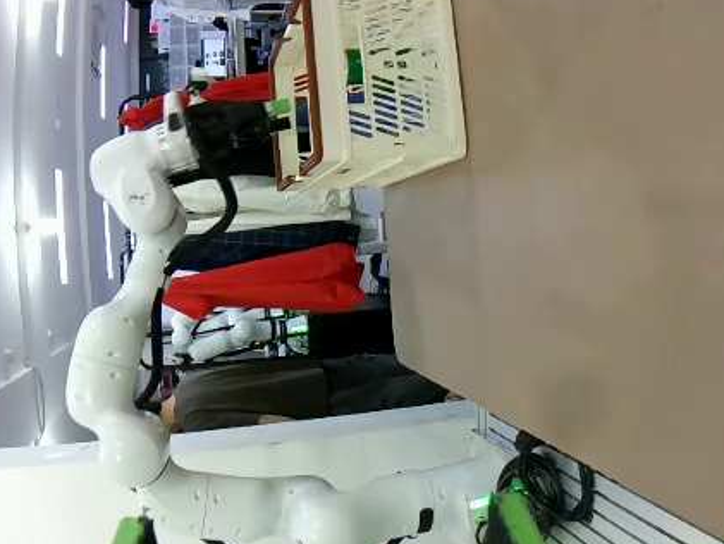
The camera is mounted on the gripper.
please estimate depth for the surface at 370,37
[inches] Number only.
30.4
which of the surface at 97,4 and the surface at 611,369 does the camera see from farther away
surface at 97,4
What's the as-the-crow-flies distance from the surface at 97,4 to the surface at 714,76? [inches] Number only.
258.6
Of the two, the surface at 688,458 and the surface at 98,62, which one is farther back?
surface at 98,62
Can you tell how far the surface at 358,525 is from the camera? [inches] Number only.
36.5
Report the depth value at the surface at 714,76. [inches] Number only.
15.2
